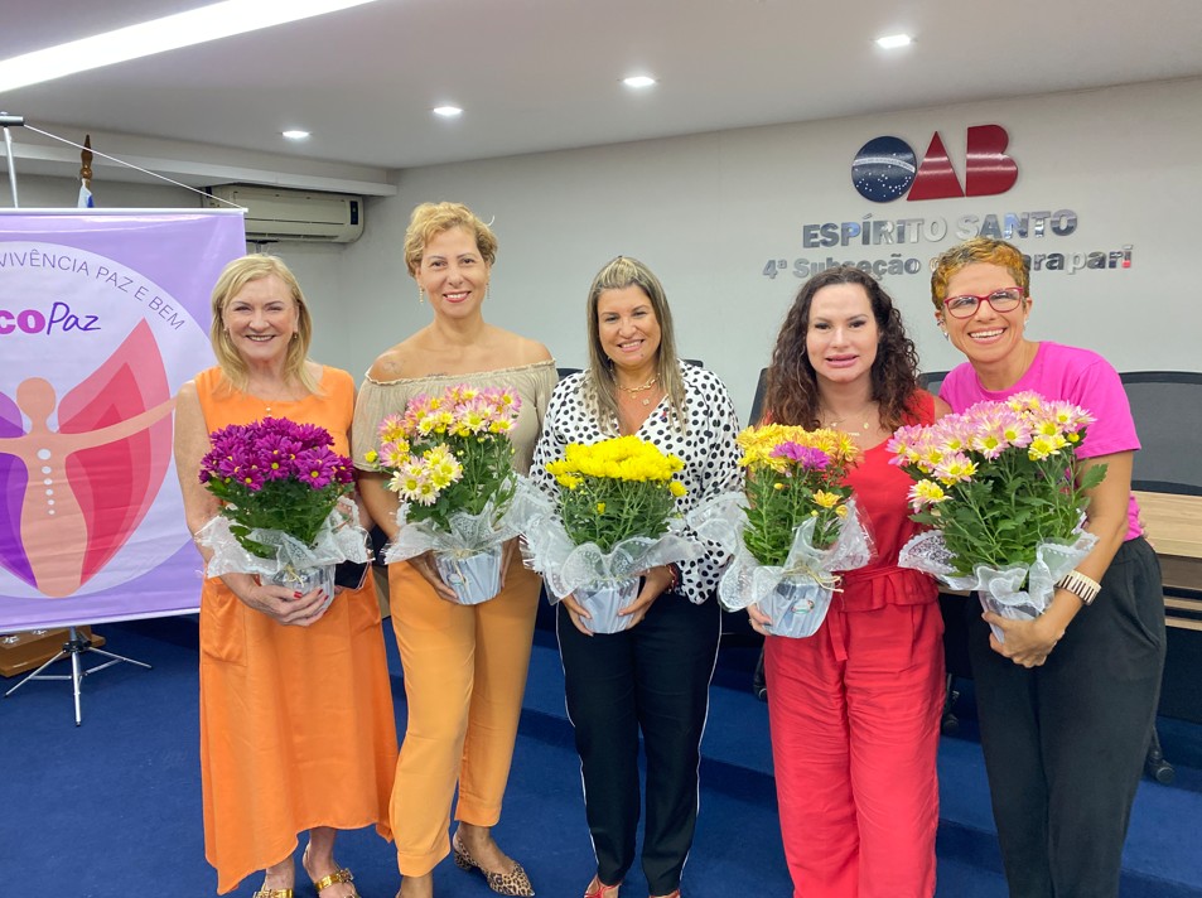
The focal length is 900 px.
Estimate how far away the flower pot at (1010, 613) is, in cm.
150.5
